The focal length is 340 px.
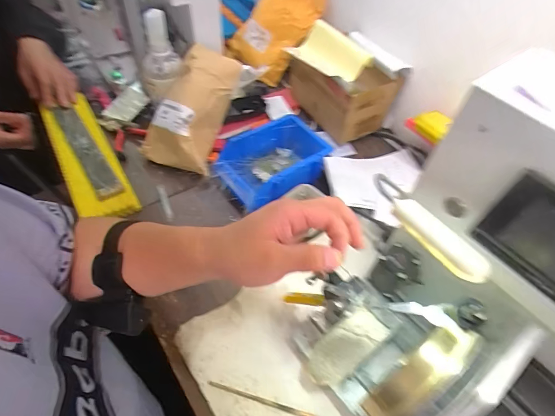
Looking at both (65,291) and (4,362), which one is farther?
(65,291)

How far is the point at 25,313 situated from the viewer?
1.023 ft

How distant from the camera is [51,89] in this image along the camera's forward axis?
2.193 feet

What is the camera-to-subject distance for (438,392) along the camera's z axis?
258mm

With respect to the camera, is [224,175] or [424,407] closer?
[424,407]

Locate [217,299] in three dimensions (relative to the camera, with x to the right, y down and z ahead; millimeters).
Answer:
(-85, 130, 487)

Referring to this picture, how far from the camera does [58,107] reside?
668 mm

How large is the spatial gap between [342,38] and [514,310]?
552mm

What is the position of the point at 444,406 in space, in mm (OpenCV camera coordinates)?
(124, 147, 251)

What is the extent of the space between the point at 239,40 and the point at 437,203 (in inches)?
28.09

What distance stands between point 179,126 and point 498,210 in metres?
0.484

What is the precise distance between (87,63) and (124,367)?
2.265 ft

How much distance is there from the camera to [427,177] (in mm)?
327

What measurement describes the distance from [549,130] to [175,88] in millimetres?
555

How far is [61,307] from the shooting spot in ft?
1.186

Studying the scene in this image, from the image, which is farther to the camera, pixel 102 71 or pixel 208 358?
pixel 102 71

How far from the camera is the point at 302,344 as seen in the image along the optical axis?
0.442 meters

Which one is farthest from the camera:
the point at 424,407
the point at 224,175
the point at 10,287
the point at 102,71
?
the point at 102,71

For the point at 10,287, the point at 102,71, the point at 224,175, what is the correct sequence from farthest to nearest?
the point at 102,71
the point at 224,175
the point at 10,287

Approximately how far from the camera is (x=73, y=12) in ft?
2.463

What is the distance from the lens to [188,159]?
59.8 cm

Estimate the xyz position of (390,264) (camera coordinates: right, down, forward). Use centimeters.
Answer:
(14.0, 7.0, 42.3)

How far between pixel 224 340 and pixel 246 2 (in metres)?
0.844
